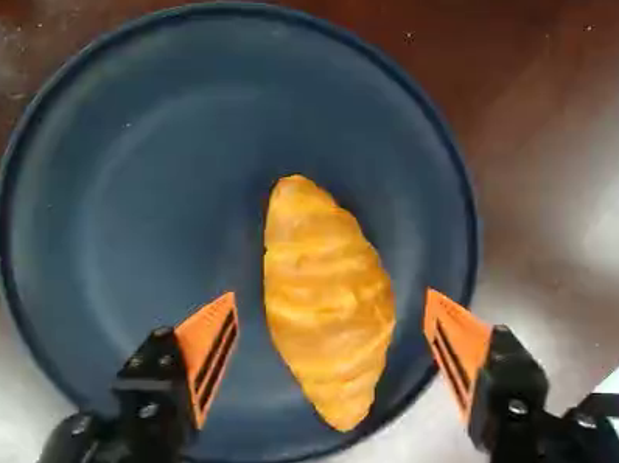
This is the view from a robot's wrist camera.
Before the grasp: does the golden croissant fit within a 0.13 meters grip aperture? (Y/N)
Y
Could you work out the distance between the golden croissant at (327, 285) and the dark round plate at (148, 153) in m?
roughly 0.119 meters
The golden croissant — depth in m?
roughly 0.174 meters
